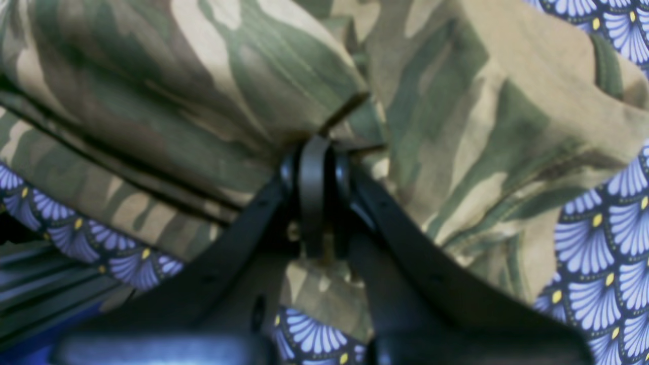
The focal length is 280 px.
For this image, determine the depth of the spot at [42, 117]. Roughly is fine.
14 cm.
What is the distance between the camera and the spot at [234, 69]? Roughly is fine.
10 cm.
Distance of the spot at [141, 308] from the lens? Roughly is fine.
5 cm.
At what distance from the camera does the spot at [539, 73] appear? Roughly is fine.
9 cm.
